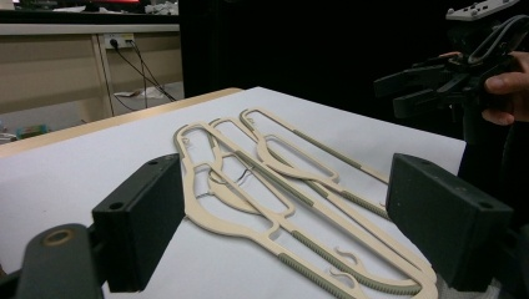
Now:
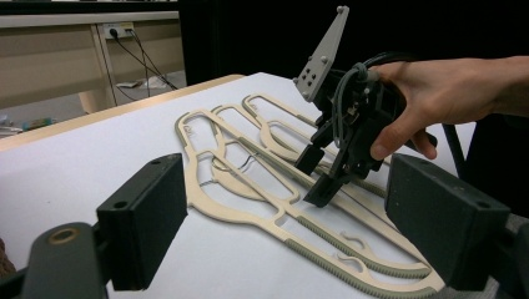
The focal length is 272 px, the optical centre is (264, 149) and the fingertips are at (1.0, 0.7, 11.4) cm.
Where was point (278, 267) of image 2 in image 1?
[271, 281]
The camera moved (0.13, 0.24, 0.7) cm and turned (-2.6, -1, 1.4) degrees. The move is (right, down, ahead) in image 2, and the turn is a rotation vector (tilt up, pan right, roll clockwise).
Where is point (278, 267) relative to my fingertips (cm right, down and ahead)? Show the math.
Match in image 1: (271, 281)
Lens distortion: small
Corrected for the turn = (271, 281) rotated by (2.6, 1, -1.4) degrees = (279, 266)
Shift in x = 279 − 278 = 1 px, too small to triangulate
Depth by eye ≈ 22.7 cm
Right of the camera = (x − centre x) × depth / focal length = (278 − 264) × 22.7 / 272 = 1.2 cm
Down from the camera = (y − centre y) × depth / focal length = (267 − 149) × 22.7 / 272 = 9.8 cm
From the fingertips = (right, down, depth) − fingertips = (1.2, 9.8, 22.7) − (1.0, 0.7, 11.4) = (0.2, 9.1, 11.3) cm
Between the fingers? no
